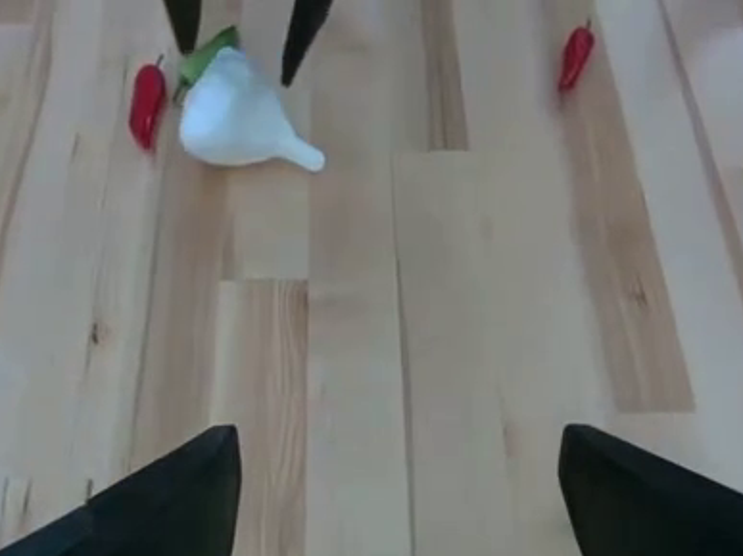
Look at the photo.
Pointing the TCP at the red chili located at x=148, y=83 means moving it in the image up.
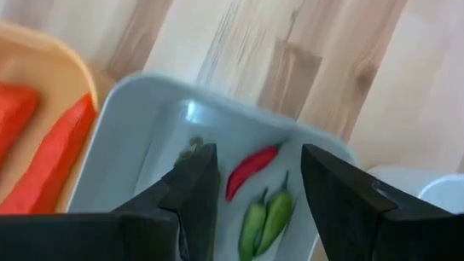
Pointing the TCP at the red chili located at x=258, y=159 means moving it in the image down.
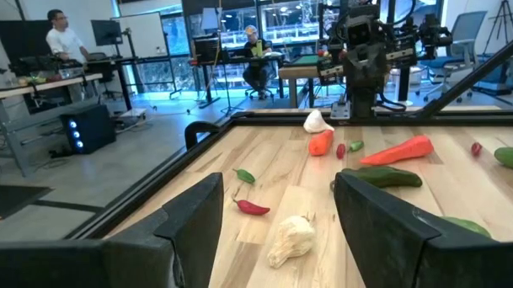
Pointing the TCP at the whitish garlic bulb located at x=295, y=237 means moving it in the image down.
